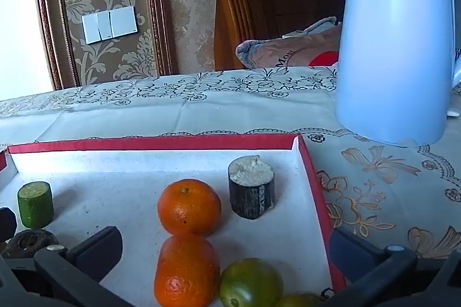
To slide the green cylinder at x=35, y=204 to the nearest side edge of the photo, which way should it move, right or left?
left

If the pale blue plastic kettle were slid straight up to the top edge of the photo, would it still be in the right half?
yes

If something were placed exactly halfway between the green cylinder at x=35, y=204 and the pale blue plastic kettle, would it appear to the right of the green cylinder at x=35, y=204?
yes

